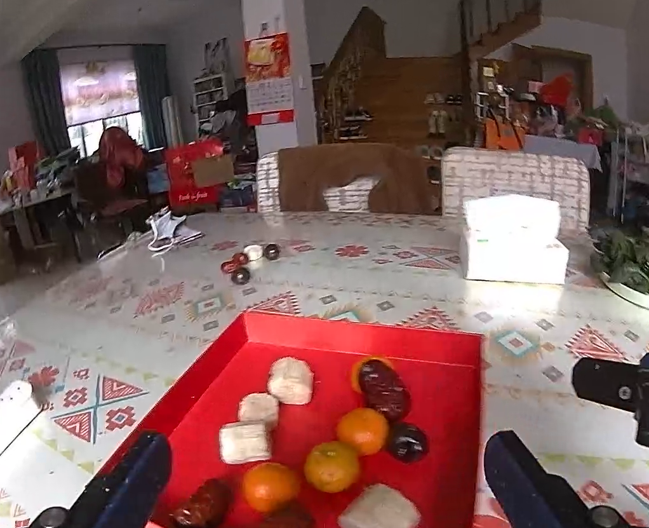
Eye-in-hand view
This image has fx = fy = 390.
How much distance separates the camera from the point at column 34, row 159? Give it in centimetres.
317.5

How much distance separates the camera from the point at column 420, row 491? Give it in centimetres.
20.9

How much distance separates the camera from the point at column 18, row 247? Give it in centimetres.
328.3

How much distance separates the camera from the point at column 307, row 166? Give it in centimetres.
103.4

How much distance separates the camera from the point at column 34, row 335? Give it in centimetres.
45.7

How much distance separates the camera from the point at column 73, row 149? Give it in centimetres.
348.1

